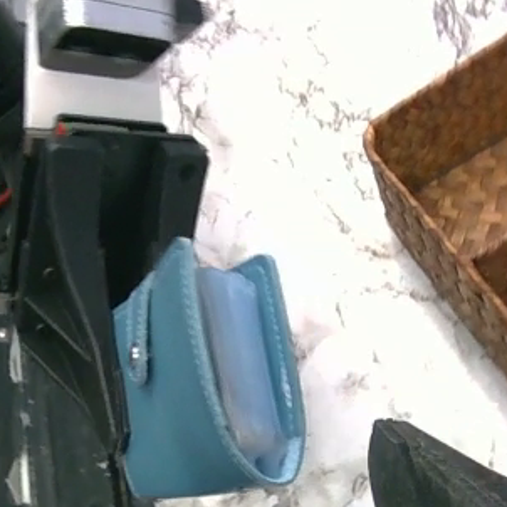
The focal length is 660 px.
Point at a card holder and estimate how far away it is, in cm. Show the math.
Pixel: (219, 428)
Edge pixels: (202, 269), (218, 492)
Apparent size = √((218 - 202)² + (492 - 269)²) = 224 px
True size ≈ 6.8 cm
Distance = focal length × true size / apparent size = 660 × 6.8 / 224 = 20.0 cm
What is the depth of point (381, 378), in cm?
38.3
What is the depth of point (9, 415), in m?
0.485
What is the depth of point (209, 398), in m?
0.184
